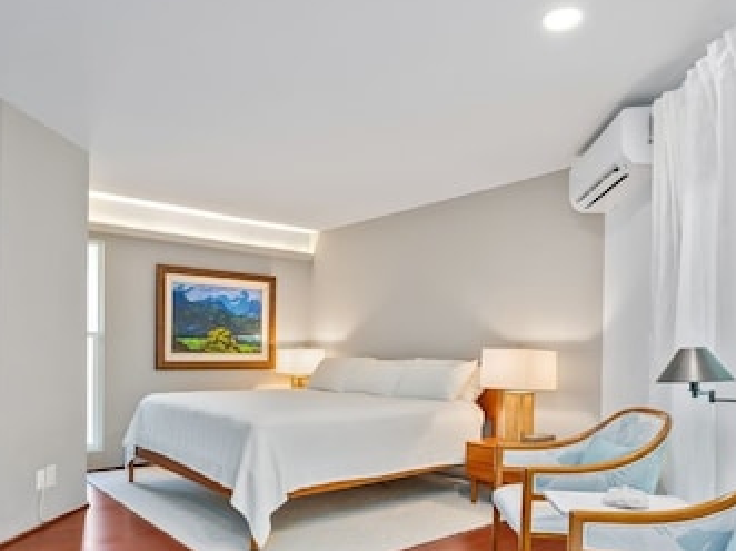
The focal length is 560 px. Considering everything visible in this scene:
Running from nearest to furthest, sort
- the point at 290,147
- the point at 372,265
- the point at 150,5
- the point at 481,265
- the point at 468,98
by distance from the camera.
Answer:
the point at 150,5, the point at 468,98, the point at 290,147, the point at 481,265, the point at 372,265

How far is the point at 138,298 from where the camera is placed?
5.60 metres

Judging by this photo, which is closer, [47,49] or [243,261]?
[47,49]

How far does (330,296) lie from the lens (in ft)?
21.8

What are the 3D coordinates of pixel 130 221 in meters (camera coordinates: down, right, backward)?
(-0.48, -2.28, -5.52)

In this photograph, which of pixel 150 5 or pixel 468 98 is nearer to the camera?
pixel 150 5

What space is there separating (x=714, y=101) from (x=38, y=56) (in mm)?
3103

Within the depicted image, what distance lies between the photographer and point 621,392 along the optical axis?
3.69 m

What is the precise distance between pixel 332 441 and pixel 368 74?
217 cm

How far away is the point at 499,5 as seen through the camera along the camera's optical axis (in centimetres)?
242

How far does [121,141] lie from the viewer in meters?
3.92

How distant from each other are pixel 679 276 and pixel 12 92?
3614 mm

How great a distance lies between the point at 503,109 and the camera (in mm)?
3425

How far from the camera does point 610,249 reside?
395cm

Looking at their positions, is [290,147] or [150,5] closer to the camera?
[150,5]

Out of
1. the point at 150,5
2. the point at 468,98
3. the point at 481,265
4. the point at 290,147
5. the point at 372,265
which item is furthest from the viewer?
the point at 372,265

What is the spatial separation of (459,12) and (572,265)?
244 centimetres

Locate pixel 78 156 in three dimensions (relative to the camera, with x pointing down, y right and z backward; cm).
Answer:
(-78, -198, -400)

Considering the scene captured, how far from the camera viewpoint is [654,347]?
120 inches

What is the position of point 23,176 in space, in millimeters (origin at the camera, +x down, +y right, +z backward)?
(-561, -2042, -3450)

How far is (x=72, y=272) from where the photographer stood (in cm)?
385

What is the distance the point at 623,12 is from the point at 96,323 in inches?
191

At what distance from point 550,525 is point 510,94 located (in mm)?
2228
